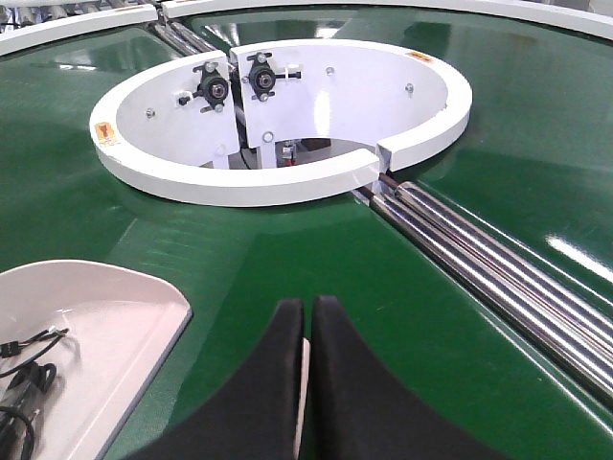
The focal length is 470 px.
**I'm wondering how far the spot at 369,333 is from the glossy green conveyor at 316,260. Use centimetres.**
About 11.4 centimeters.

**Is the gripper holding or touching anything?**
A thin pale strip shows between the dark fingers, but it isn't clear whether they are holding it.

**Pick the farther one: the glossy green conveyor at 316,260 or the spot at 124,128.**
The spot at 124,128.

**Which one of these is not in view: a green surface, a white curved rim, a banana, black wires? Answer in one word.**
Banana

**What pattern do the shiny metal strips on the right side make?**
Straight parallel lines

